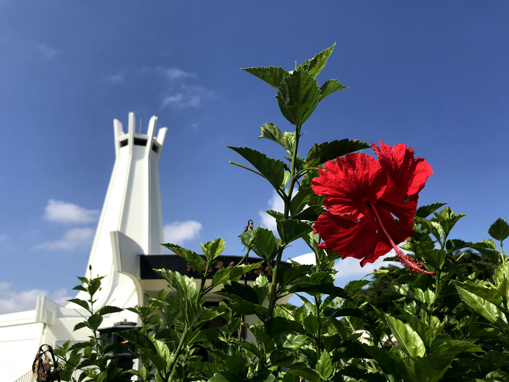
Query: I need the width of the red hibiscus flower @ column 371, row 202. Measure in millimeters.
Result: 121 mm.
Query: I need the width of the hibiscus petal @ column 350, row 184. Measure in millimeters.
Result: 60 mm.
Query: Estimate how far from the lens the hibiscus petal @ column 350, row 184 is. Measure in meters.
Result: 0.368 m.
